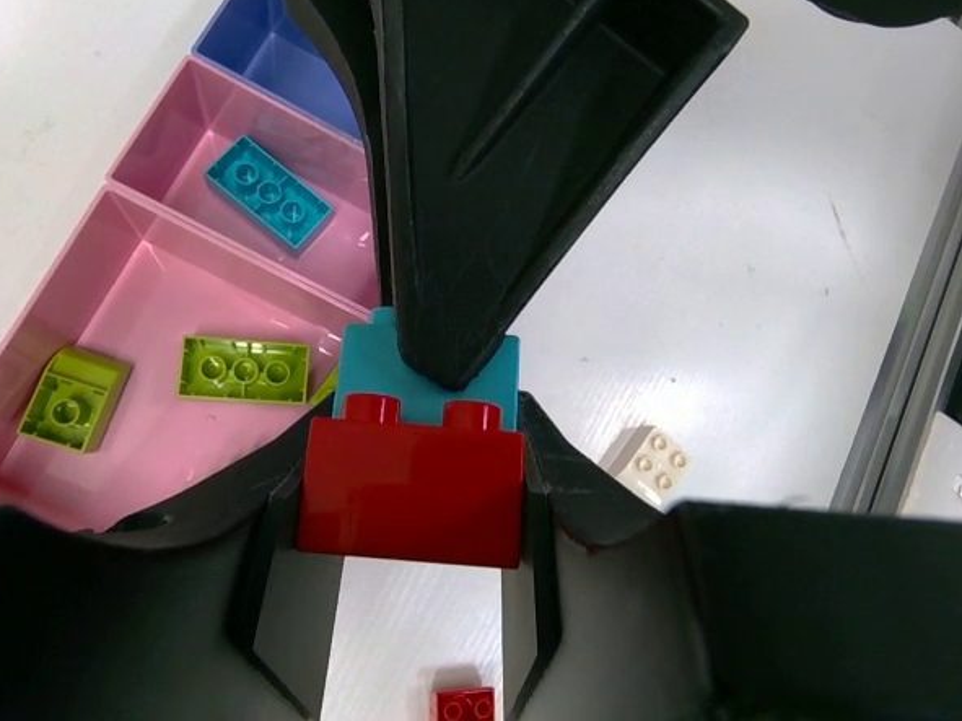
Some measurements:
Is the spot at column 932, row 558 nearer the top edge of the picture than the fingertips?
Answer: no
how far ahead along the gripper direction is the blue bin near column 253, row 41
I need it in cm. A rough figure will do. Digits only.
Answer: 28
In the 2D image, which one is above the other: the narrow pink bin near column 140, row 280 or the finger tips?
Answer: the narrow pink bin near column 140, row 280
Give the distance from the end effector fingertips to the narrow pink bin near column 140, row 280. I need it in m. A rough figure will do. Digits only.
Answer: 0.25
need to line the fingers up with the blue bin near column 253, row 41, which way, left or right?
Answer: left
